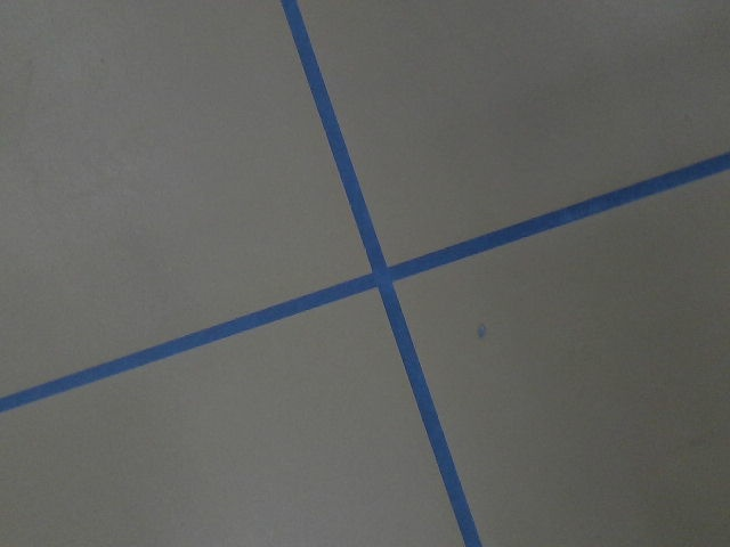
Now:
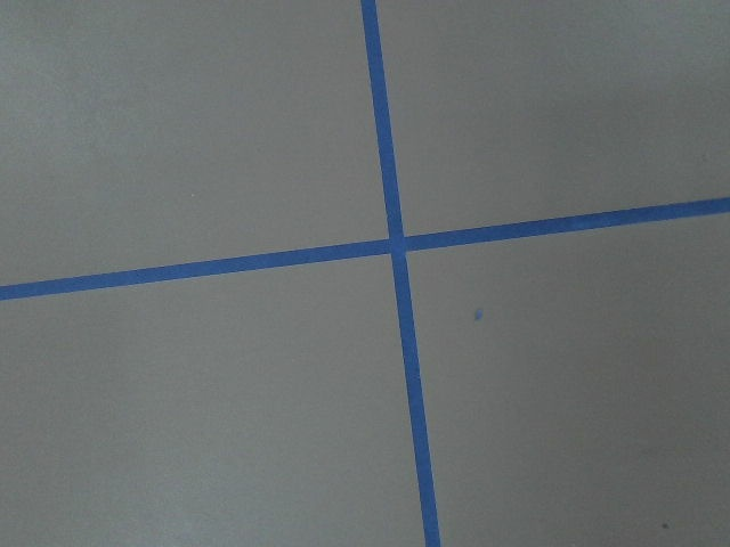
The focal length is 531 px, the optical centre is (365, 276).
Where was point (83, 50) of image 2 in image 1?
[40, 150]
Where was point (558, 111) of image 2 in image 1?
[519, 103]
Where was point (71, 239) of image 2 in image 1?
[64, 337]
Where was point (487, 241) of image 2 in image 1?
[474, 253]
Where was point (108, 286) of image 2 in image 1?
[108, 376]
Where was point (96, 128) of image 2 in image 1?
[66, 223]
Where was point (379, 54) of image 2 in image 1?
[323, 87]
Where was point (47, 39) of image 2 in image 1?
[4, 147]
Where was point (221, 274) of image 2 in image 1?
[214, 342]
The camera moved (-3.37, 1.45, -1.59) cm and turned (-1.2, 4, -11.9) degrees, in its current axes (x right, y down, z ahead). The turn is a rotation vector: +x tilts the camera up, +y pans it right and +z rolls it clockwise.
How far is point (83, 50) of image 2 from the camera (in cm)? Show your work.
In image 1: (40, 150)
Lens distortion: small
Without the rotation = (40, 150) rotated by (1.2, -4, 11.9) degrees = (21, 60)
Shift in x = 21 - 83 = -62 px
Pixels from centre = 21 - 365 = -344 px
Depth = (focal length * move right - pixels from centre * move ahead) / shift = (531 * (-3.37) - (-344) * (-1.59)) / (-62) = (-1789.47 - 546.96) / (-62) = -2336.43 / (-62) = 37.7 cm
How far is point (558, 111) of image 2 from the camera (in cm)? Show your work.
In image 1: (519, 103)
Lens distortion: small
Without the rotation = (519, 103) rotated by (1.2, -4, 11.9) degrees = (513, 126)
Shift in x = 513 - 558 = -45 px
Pixels from centre = 513 - 365 = 148 px
Depth = (focal length * move right - pixels from centre * move ahead) / shift = (531 * (-3.37) - 148 * (-1.59)) / (-45) = (-1789.47 - (-235.32)) / (-45) = -1554.15 / (-45) = 34.5 cm
